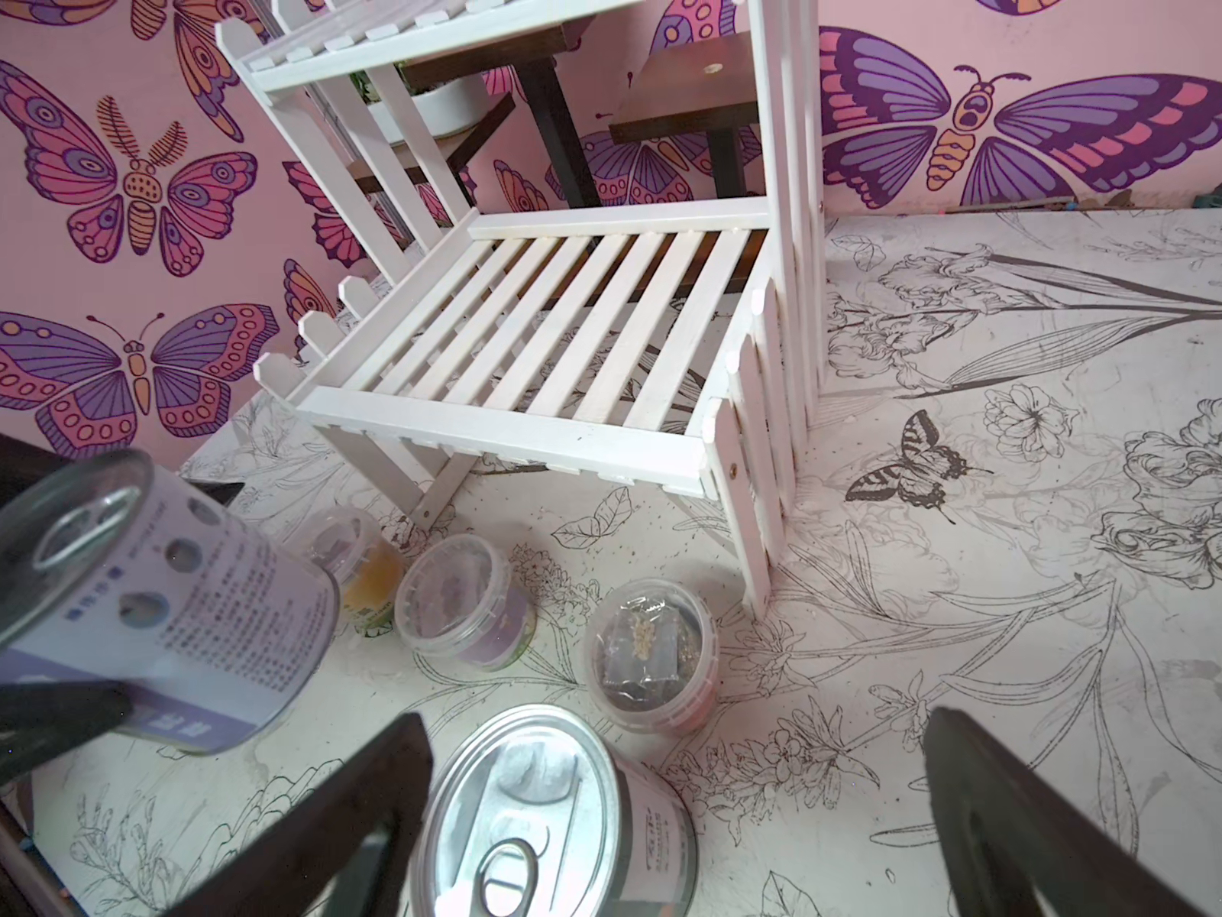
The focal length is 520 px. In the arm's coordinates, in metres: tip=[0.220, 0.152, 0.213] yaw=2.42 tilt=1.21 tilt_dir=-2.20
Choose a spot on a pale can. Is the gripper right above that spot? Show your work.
Pale can: at (156, 627)
Where the gripper would land: (788, 868)
Offset right in the picture ≈ -0.174 m
Offset up in the picture ≈ 0.044 m
Picture right, in the arm's axes = (cos(yaw), sin(yaw)) = (cos(2.42), sin(2.42)) = (-0.751, 0.661)
Picture up, in the arm's axes = (-sin(yaw), cos(yaw)) = (-0.661, -0.751)
Move = offset right × picture right + offset up × picture up = -0.174 × (-0.751, 0.661) + 0.044 × (-0.661, -0.751) = (0.102, -0.148) m
New position = tip + move = (0.220, 0.152) + (0.102, -0.148) = (0.322, 0.004) m
Length of the move = √(0.102² + (-0.148)²) = 0.180 m
Lined up (within 0.02 m)? 0.180 ≥ 0.02, so no
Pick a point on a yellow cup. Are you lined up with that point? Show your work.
Yellow cup: at (366, 577)
Where the gripper would land: (788, 868)
Offset right in the picture ≈ -0.263 m
Offset up in the picture ≈ 0.149 m
Picture right, in the arm's axes = (cos(yaw), sin(yaw)) = (cos(2.42), sin(2.42)) = (-0.751, 0.661)
Picture up, in the arm's axes = (-sin(yaw), cos(yaw)) = (-0.661, -0.751)
Move = offset right × picture right + offset up × picture up = -0.263 × (-0.751, 0.661) + 0.149 × (-0.661, -0.751) = (0.099, -0.286) m
New position = tip + move = (0.220, 0.152) + (0.099, -0.286) = (0.319, -0.134) m
Length of the move = √(0.099² + (-0.286)²) = 0.303 m
Lined up (within 0.02 m)? 0.303 ≥ 0.02, so no
